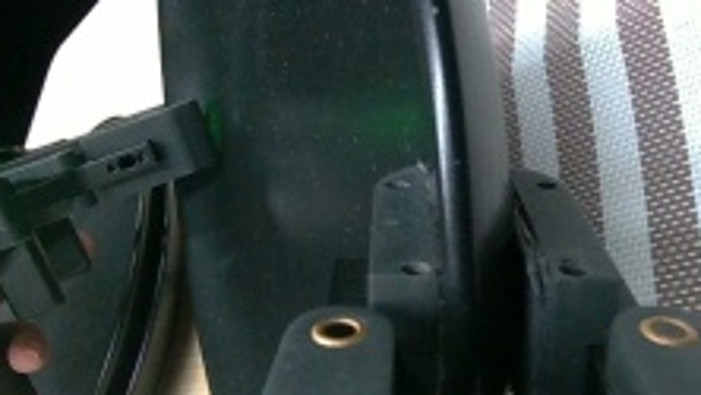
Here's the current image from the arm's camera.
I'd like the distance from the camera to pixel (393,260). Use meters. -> 0.079 m
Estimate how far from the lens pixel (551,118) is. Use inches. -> 7.1 in
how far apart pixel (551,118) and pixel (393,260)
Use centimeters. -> 11.7 cm
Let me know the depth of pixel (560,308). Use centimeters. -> 7.3 cm
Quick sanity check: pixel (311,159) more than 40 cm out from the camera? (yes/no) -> No
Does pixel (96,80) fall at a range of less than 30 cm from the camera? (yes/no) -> No
